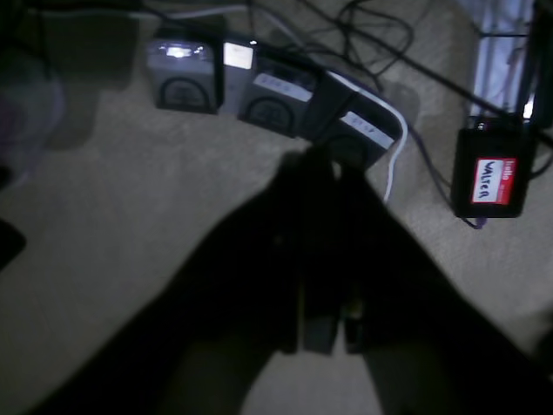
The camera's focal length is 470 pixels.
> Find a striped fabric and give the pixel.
I don't see a striped fabric.
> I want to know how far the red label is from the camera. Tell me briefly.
The camera is separated from the red label by 637 millimetres.
